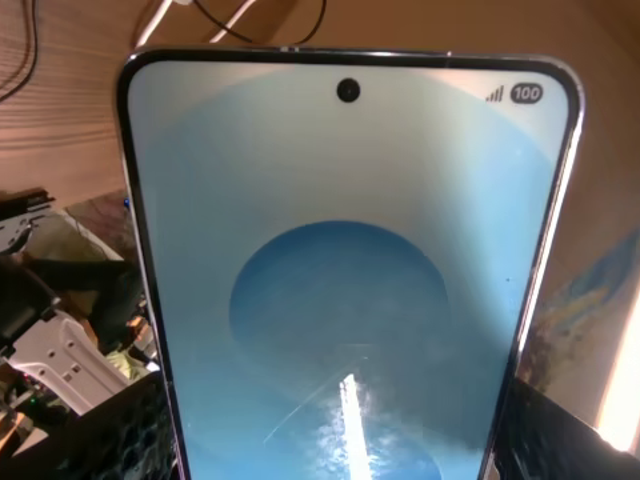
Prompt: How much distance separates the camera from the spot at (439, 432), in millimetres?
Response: I'd estimate 90 millimetres.

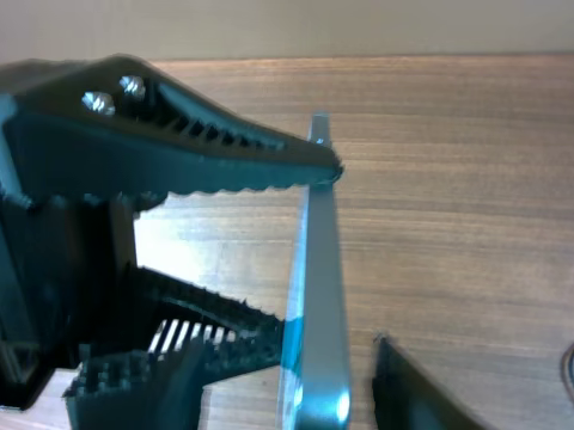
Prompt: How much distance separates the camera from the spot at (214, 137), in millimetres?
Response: I'd estimate 121 millimetres.

